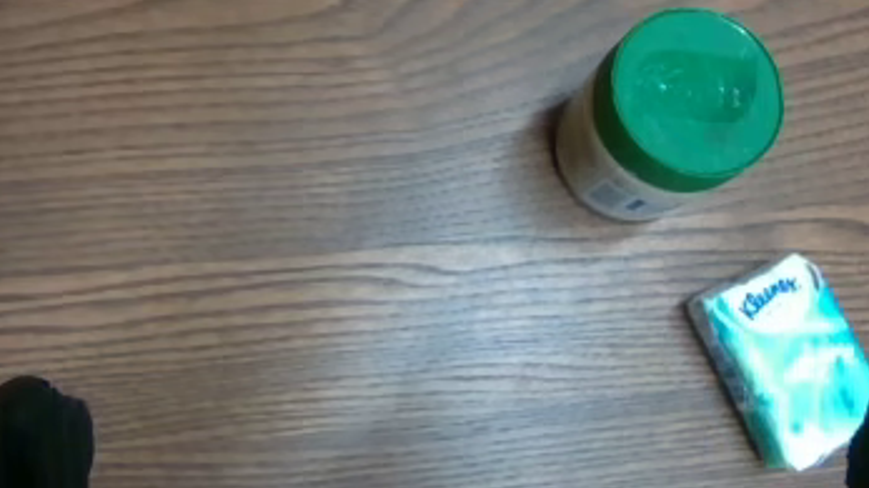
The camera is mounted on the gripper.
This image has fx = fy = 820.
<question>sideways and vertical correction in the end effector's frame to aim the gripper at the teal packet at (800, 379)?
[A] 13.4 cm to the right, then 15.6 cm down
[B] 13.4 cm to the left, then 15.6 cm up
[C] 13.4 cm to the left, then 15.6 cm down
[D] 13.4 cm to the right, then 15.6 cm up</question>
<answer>A</answer>
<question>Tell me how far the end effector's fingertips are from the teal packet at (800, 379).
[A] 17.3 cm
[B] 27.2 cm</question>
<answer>B</answer>
